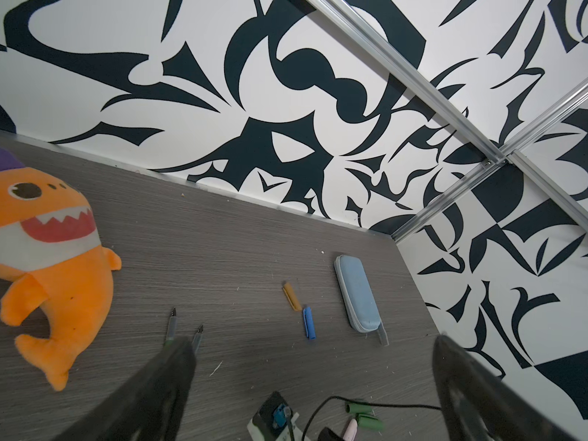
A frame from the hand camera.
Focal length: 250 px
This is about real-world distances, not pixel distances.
Going straight from pixel column 110, row 181 to pixel column 180, row 280 covers twenty-one centimetres.
Seen from the camera, pixel column 87, row 419 lies at a depth of seven centimetres.
Looking at pixel column 519, row 220 and pixel column 180, row 280, the camera sits closer to pixel column 180, row 280.
The depth of pixel column 315, row 86 is forty-seven centimetres.
Of pixel column 157, row 101 and pixel column 312, row 311, the one with the larger depth is pixel column 312, row 311.
Straight-line distance, pixel column 157, row 101 to pixel column 315, row 86: twenty-nine centimetres.
Measured point to point, pixel column 87, row 419 and pixel column 312, row 311 are forty-nine centimetres apart.
The estimated depth of pixel column 110, row 181 from the camera is forty-five centimetres.
